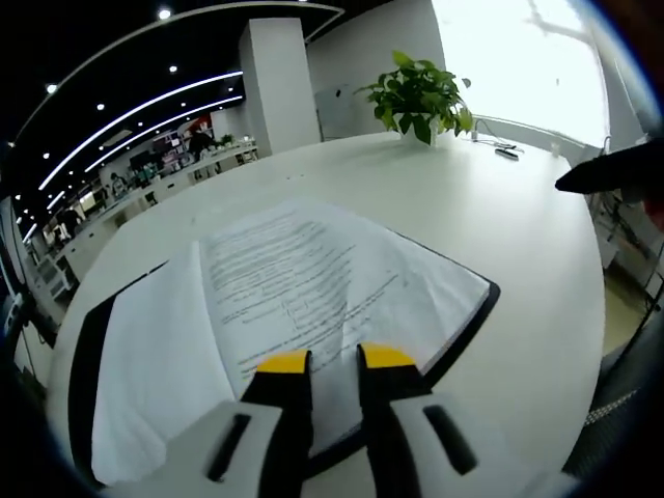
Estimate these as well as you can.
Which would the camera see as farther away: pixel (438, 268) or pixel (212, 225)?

Pixel (212, 225)

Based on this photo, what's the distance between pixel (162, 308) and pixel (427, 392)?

Roughly 24.2 centimeters

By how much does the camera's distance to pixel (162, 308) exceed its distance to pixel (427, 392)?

Roughly 11.0 centimeters

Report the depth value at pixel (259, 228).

Roughly 26.9 centimeters

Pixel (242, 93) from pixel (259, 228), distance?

Roughly 721.4 centimeters

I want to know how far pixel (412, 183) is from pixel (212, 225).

Roughly 36.9 centimeters

